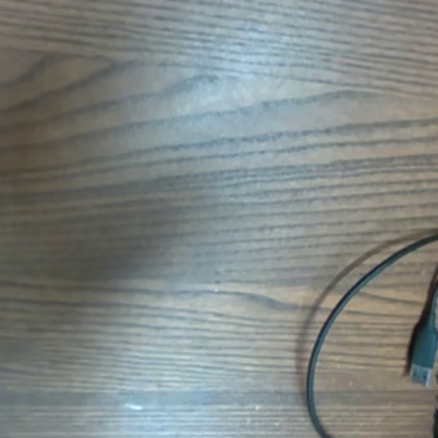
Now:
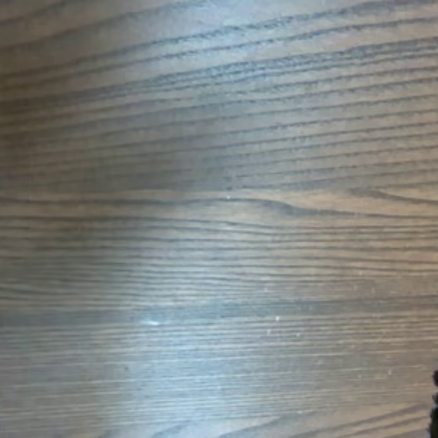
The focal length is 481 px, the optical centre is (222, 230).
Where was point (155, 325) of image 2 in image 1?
[138, 409]
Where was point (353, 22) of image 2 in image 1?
[336, 140]
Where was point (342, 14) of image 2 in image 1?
[327, 132]
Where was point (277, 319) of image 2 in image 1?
[258, 408]
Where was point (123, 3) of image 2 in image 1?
[131, 114]
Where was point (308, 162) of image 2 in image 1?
[292, 261]
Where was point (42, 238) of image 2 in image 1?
[35, 320]
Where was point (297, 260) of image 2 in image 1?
[278, 351]
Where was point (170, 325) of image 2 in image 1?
[152, 410]
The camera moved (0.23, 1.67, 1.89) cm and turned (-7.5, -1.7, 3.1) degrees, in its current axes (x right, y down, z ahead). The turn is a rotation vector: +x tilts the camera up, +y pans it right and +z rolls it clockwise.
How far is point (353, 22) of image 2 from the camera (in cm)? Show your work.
In image 1: (336, 140)
Lens distortion: small
Without the rotation = (336, 140) rotated by (7.5, 1.7, -3.1) degrees = (348, 65)
Parallax in y = 65 - 22 = 43 px
Pixels from centre = 65 - 230 = -165 px
Depth = (focal length × move down - pixels from centre × move ahead) / parallax = (481 × 1.67 - (-165) × 1.89) / 43 = (803.27 - (-311.85)) / 43 = 1115.12 / 43 = 25.9 cm
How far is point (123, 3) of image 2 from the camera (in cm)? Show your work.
In image 1: (131, 114)
Lens distortion: small
Without the rotation = (131, 114) rotated by (7.5, 1.7, -3.1) degrees = (134, 51)
Parallax in y = 51 - 3 = 48 px
Pixels from centre = 51 - 230 = -179 px
Depth = (focal length × move down - pixels from centre × move ahead) / parallax = (481 × 1.67 - (-179) × 1.89) / 48 = (803.27 - (-338.31)) / 48 = 1141.58 / 48 = 23.8 cm
